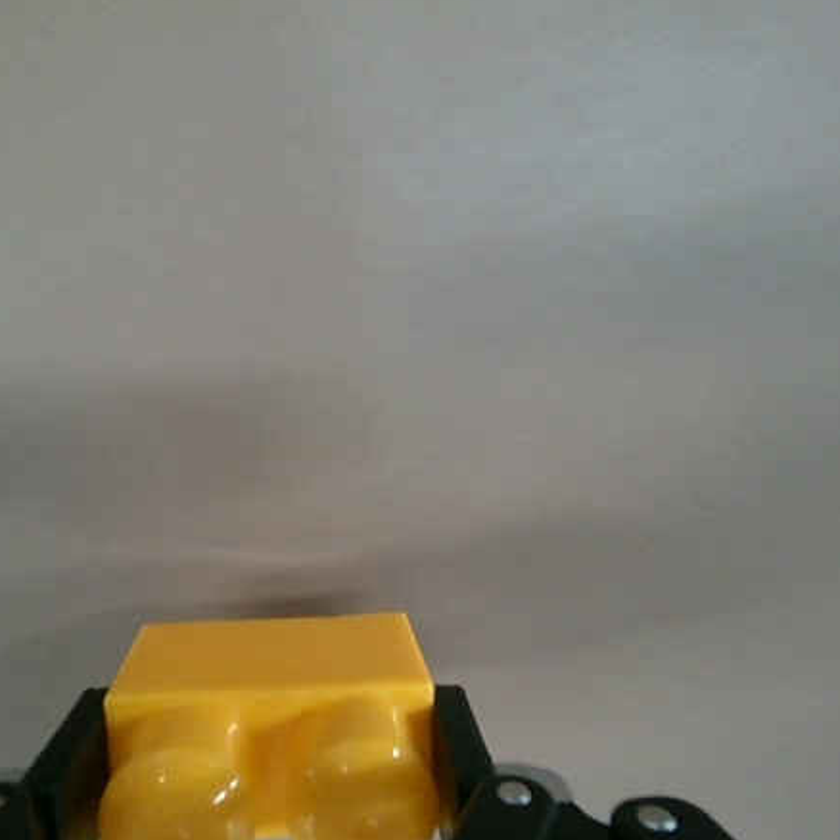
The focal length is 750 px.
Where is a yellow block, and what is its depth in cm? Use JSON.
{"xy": [288, 725], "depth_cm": 13.7}
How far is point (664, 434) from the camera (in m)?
0.20
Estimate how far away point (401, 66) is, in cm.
17.8
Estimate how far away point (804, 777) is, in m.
0.23
